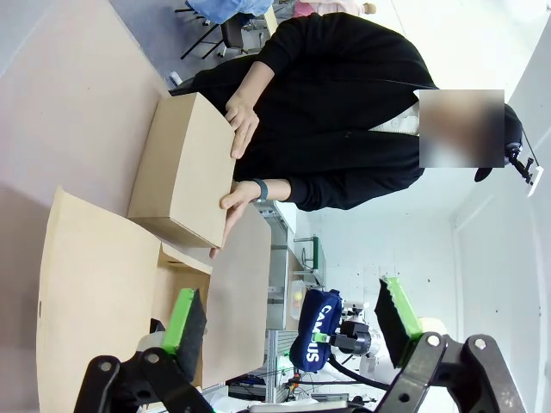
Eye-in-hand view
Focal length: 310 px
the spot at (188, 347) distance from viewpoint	10 cm.
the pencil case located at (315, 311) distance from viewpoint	71 cm.
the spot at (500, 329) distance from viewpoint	241 cm.
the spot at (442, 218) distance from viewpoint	369 cm.
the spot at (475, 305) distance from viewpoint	298 cm.
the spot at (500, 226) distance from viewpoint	268 cm.
